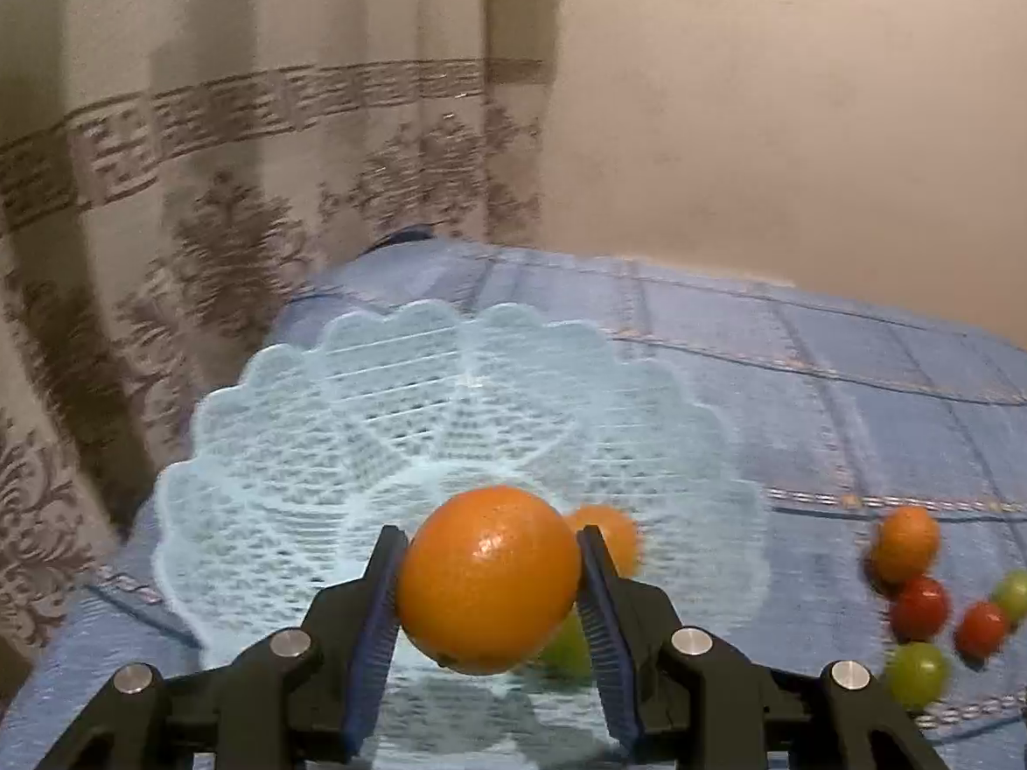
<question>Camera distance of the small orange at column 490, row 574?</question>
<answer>95 mm or so.</answer>
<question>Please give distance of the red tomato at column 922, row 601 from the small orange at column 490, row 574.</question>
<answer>approx 208 mm</answer>
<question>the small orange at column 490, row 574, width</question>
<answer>Best guess: 33 mm.</answer>
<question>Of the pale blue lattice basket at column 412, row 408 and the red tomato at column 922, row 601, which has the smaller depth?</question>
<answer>The red tomato is nearer the lens.</answer>
